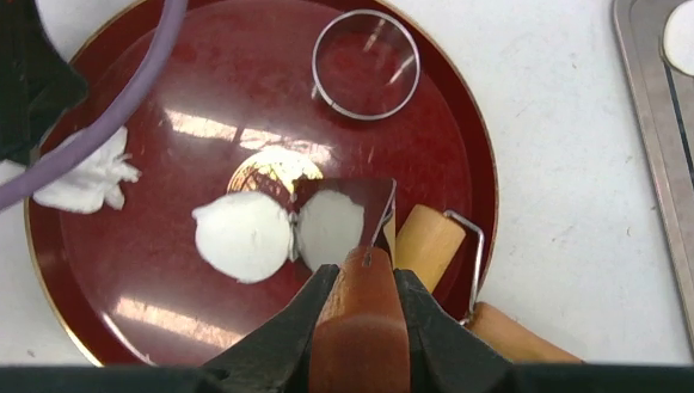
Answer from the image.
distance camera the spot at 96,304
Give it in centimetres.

The spot at 96,304 lies at roughly 34.7 cm from the camera.

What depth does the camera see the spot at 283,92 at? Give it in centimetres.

The depth of the spot at 283,92 is 36.1 cm.

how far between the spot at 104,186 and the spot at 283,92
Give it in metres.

The direct distance between the spot at 104,186 and the spot at 283,92 works out to 0.130 m.

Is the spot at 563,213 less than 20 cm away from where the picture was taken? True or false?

false

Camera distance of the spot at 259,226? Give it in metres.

The spot at 259,226 is at a depth of 0.354 m.

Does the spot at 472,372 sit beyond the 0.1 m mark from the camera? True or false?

false

